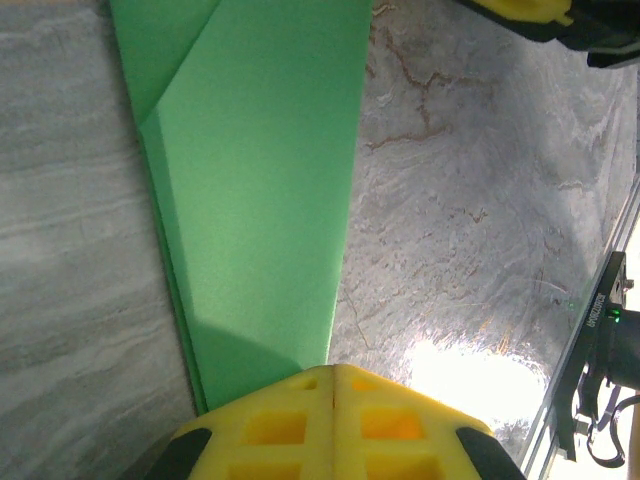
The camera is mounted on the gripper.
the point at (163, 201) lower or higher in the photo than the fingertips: Higher.
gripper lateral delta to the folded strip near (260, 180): Left 0.6 inches.
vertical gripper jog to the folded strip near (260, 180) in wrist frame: Up 1.9 inches.
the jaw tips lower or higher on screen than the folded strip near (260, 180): Lower.
